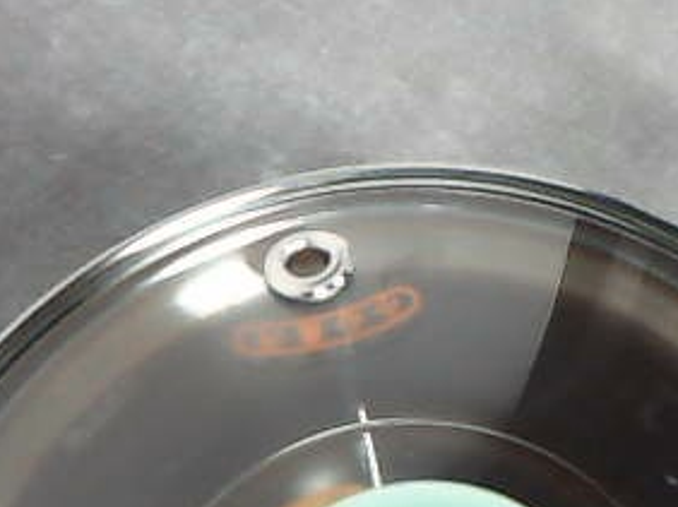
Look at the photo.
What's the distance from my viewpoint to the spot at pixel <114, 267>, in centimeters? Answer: ~16.9cm
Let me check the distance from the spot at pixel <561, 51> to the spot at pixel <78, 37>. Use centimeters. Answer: ~15.3cm
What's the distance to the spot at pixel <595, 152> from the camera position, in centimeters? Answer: ~33.6cm
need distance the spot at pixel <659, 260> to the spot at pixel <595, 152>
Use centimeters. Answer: ~16.8cm
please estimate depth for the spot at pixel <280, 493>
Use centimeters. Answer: ~17.6cm
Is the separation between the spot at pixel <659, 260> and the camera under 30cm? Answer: yes
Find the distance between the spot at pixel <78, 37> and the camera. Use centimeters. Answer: ~36.0cm
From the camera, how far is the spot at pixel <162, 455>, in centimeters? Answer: ~17.3cm
